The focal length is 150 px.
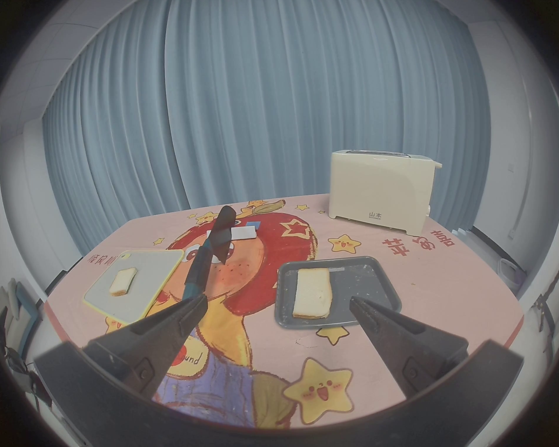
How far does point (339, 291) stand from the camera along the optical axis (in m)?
0.192

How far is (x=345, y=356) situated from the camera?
0.392ft

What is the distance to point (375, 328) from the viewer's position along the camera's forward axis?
2.64 inches

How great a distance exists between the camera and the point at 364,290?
18.6cm

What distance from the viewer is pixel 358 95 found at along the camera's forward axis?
0.711 meters

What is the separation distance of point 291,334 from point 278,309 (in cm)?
3.4

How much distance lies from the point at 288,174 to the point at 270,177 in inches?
4.64

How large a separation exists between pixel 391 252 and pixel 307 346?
0.220 meters

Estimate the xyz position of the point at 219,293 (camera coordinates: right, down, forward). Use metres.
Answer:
(-0.092, 0.107, 0.213)

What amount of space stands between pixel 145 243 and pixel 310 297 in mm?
482

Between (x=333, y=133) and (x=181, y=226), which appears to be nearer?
(x=181, y=226)

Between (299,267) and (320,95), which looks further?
(320,95)

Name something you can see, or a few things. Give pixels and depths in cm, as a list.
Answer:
- pale bread slice [313,293]: 18.4 cm
- shallow grey tray [369,280]: 19.8 cm

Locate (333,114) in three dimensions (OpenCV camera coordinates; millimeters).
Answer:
(328, -667, 784)

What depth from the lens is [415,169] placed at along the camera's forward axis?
219 mm

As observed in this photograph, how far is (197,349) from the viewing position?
0.446 feet

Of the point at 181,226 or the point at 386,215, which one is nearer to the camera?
the point at 386,215

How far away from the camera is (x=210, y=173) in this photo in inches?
38.06
